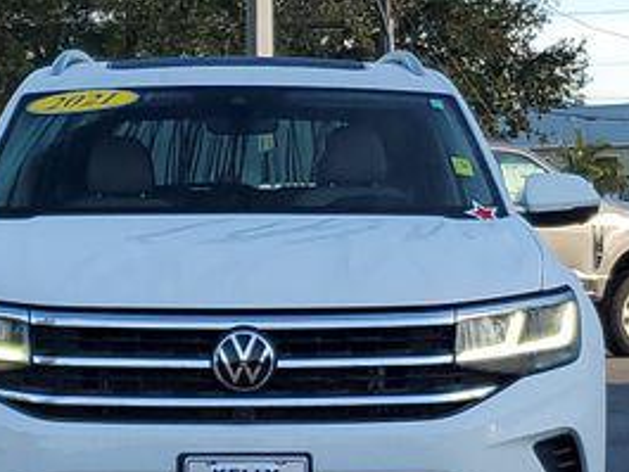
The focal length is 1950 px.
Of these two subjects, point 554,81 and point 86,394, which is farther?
point 554,81

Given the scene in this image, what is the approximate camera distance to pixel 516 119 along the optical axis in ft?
160

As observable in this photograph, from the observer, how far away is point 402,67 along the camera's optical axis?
23.9ft

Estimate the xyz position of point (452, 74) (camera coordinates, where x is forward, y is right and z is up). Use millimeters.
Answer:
(47874, 3375, 3953)

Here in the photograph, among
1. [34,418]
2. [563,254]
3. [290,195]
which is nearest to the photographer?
[34,418]

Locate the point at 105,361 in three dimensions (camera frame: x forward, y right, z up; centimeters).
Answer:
(501, -54, -32)

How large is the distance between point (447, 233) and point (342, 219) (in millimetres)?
336

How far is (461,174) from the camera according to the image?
649 centimetres

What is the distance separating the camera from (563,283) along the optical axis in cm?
547

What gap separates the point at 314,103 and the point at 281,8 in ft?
131

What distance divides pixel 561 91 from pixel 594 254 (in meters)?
32.6

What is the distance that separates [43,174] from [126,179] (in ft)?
0.99

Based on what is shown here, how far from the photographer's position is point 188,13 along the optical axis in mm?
47447

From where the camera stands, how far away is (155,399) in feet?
16.3

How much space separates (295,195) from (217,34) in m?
41.3

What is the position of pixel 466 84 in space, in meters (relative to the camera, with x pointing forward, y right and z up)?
(48.05, 3.74, 3.73)

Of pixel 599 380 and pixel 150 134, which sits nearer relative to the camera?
pixel 599 380

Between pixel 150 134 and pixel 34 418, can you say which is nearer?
pixel 34 418

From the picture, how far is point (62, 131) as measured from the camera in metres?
6.56

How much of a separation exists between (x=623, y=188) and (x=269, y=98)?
55.3m

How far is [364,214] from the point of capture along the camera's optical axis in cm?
599

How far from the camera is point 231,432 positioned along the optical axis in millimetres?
4902

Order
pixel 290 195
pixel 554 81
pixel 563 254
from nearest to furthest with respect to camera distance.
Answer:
pixel 290 195, pixel 563 254, pixel 554 81
